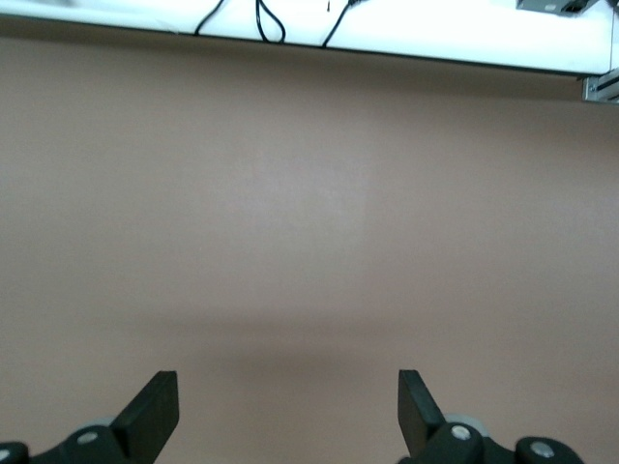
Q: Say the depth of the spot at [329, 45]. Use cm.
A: 64.3
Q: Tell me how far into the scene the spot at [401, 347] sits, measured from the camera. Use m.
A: 0.647
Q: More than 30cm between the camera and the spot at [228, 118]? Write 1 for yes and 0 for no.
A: 1
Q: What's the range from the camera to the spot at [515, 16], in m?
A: 0.632
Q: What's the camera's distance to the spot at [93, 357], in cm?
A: 61.4
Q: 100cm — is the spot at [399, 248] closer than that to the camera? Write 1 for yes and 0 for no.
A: 1
